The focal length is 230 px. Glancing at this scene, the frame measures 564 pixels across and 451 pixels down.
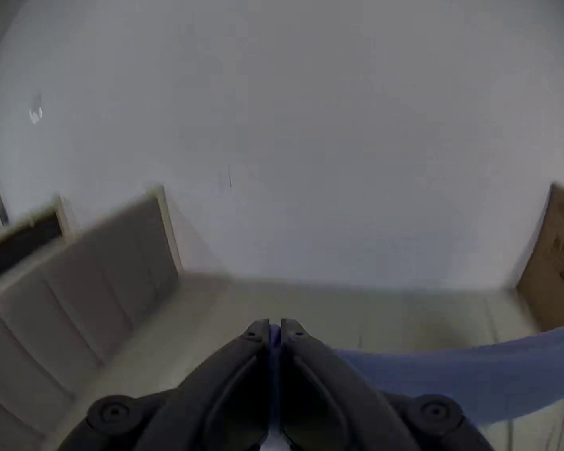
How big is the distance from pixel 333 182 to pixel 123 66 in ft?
2.430

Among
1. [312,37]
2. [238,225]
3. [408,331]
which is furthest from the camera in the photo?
[238,225]

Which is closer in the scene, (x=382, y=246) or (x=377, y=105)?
(x=377, y=105)

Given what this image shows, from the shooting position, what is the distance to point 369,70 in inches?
16.09

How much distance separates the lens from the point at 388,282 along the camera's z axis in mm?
618

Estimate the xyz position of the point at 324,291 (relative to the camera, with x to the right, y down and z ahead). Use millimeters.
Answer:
(124, 193, 639)

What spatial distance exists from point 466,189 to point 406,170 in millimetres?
189

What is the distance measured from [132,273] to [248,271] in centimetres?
35.0

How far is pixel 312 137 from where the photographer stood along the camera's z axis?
1.625ft

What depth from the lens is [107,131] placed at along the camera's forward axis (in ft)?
1.917

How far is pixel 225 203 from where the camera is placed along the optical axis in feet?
1.995

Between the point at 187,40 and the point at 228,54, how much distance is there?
0.454 feet

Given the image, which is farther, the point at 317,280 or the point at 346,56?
the point at 317,280

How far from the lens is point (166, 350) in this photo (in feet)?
1.479

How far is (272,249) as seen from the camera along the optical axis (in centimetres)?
64.1

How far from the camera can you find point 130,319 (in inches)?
20.25

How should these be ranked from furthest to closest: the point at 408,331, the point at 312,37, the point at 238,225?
the point at 238,225
the point at 408,331
the point at 312,37

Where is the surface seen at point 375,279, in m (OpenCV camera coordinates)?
(0.276, 0.160, 0.623)

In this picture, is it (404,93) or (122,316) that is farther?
(122,316)

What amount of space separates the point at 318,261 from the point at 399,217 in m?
0.253

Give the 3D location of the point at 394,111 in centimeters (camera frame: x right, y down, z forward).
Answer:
(25.7, -25.9, 43.4)

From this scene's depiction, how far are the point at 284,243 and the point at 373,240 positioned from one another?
24.3 centimetres

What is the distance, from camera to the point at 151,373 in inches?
15.19
